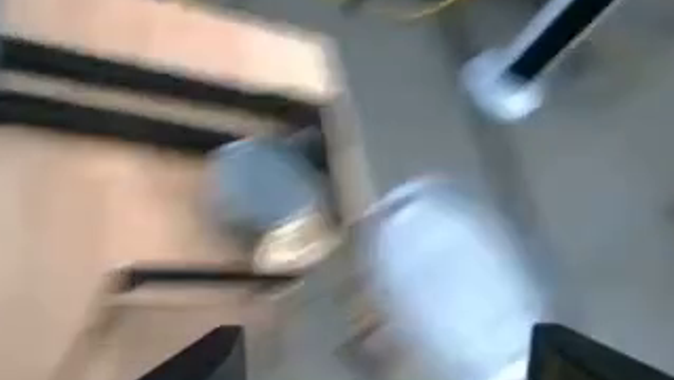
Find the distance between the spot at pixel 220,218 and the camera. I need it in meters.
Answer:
About 0.55 m from the camera.
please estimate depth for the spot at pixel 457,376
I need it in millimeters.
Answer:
About 220 mm from the camera.
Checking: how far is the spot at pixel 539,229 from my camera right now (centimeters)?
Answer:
Roughly 231 cm.
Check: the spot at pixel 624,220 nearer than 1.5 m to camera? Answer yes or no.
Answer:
no
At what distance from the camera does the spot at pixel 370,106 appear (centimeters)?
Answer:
Roughly 225 cm from the viewpoint.
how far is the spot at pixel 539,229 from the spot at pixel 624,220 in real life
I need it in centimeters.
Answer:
approx 52 cm
